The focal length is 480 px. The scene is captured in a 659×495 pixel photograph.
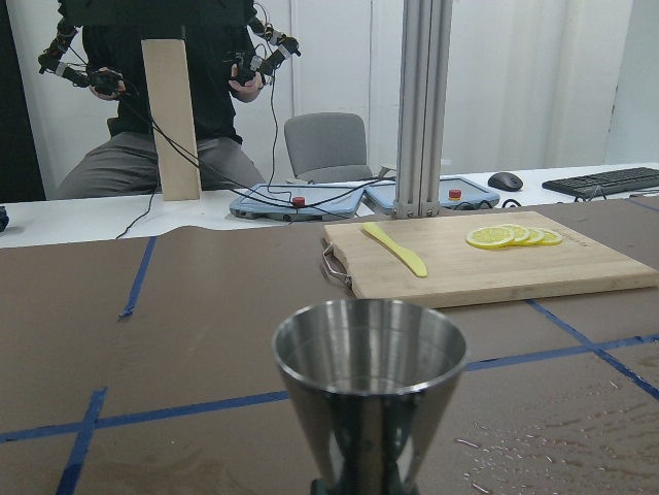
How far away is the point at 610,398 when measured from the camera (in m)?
0.348

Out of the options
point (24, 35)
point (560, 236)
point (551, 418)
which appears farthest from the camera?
point (24, 35)

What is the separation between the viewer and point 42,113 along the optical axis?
222.6cm

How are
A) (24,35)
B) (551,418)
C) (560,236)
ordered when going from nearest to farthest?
(551,418), (560,236), (24,35)

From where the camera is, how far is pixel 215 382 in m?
0.372

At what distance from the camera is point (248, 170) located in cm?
152.5

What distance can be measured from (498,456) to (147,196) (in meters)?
1.216

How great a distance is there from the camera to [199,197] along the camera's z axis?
1.288 metres

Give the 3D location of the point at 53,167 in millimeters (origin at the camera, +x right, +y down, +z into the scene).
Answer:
(-1344, -401, 2318)

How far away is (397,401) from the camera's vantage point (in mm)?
133

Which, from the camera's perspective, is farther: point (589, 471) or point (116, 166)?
point (116, 166)

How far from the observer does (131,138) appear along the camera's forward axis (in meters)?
1.538

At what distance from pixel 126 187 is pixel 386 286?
117.3cm

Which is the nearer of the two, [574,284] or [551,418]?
[551,418]

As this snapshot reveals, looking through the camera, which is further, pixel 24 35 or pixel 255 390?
pixel 24 35

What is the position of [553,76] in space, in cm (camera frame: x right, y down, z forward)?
(117.8, -91.4, 252.0)

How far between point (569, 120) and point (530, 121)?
267mm

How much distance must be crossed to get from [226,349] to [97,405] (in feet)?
0.353

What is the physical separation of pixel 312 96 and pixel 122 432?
2396 mm

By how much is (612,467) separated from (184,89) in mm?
1179

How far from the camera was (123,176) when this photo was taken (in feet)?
4.686

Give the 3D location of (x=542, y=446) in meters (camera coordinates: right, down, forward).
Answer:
(0.136, 0.125, 0.305)

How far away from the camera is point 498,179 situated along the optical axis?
1353 mm
